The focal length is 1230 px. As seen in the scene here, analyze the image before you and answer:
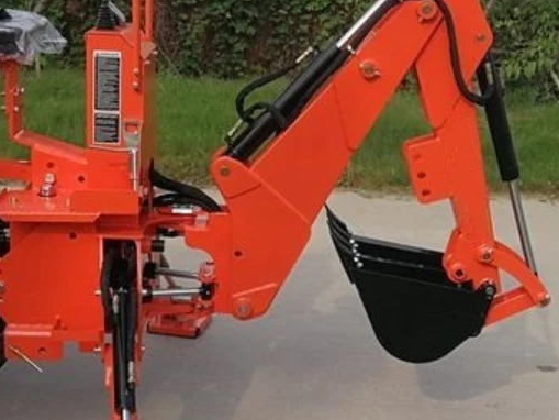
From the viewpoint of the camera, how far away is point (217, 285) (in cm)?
368

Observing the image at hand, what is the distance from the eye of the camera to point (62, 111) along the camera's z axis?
26.5ft

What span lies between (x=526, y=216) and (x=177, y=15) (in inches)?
238

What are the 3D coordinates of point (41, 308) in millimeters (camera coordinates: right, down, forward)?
(-705, 291, 3596)

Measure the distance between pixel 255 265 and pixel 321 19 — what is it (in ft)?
28.5

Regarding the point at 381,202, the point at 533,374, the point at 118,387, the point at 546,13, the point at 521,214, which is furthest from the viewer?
the point at 546,13

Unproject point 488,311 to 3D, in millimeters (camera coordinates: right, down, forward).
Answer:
(632, 309, 3775)

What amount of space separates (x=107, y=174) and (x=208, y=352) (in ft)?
4.71

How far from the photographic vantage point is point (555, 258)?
625cm

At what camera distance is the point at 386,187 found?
742cm

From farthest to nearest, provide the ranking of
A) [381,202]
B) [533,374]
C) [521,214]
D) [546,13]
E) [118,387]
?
[546,13], [381,202], [533,374], [521,214], [118,387]

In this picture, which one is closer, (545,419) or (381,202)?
(545,419)

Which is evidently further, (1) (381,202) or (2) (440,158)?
(1) (381,202)

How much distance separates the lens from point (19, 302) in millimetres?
3598

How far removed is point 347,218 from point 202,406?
2.67 meters

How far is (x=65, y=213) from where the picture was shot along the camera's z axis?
135 inches

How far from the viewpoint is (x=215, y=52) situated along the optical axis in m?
12.3

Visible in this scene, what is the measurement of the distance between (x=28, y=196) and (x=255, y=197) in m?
0.67

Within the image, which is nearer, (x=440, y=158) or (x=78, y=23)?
(x=440, y=158)

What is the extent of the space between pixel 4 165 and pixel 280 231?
87 centimetres

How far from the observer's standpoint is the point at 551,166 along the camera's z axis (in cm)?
777

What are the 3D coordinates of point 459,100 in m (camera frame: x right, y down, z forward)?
(0.53, -0.32, 3.65)

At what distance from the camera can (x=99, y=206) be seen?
3436mm
